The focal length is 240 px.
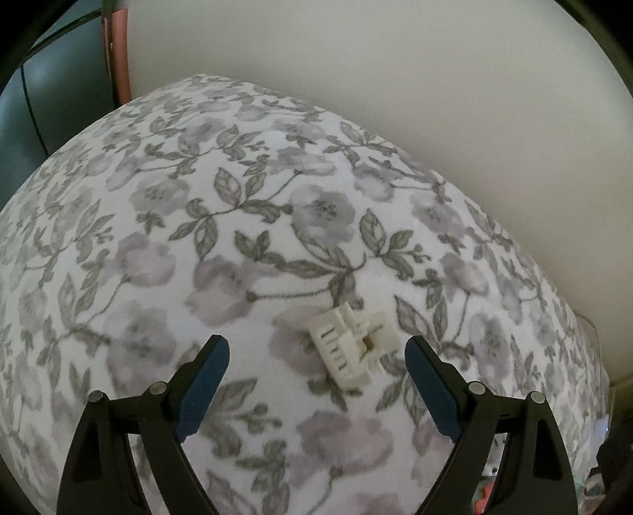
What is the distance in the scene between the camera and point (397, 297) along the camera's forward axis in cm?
19.2

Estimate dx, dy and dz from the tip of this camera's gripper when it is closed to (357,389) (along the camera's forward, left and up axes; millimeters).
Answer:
(23, -29, -46)

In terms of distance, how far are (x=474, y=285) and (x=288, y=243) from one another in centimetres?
19.2

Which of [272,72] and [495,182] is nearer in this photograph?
[495,182]

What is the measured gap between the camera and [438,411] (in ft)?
0.233

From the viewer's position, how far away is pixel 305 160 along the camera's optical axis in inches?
10.13

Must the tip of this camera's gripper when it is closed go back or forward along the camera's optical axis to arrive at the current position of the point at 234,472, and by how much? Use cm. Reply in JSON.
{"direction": "back", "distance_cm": 2.0}

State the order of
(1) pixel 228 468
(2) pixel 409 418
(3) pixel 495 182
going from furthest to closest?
(3) pixel 495 182 > (2) pixel 409 418 > (1) pixel 228 468

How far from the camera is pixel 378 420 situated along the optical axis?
14.4cm

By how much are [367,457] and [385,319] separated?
3.99 inches

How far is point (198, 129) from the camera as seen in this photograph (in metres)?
0.264

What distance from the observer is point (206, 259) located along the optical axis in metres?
0.179

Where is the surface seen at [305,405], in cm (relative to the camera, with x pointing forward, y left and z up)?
(14.3, 0.6, -8.7)

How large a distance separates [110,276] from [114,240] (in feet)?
0.126

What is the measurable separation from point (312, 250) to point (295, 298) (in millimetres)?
45

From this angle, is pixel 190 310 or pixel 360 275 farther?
pixel 360 275

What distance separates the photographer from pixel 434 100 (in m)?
0.250

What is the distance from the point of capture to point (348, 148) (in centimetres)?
28.6

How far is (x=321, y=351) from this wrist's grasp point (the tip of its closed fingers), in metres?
0.032

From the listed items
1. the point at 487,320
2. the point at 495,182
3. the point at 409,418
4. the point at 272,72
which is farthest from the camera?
the point at 272,72

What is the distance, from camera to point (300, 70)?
0.321 metres

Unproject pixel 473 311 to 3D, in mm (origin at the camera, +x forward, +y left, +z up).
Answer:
(199, -154, -39)

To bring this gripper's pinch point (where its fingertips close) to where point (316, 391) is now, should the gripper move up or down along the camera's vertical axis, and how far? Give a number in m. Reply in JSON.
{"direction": "down", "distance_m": 0.044}

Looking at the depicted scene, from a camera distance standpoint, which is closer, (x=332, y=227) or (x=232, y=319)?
(x=232, y=319)

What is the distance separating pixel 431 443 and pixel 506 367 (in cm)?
11.6

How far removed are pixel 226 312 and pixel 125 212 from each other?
15.7 cm

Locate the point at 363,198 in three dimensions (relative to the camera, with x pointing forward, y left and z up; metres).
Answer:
(0.242, -0.050, 0.077)
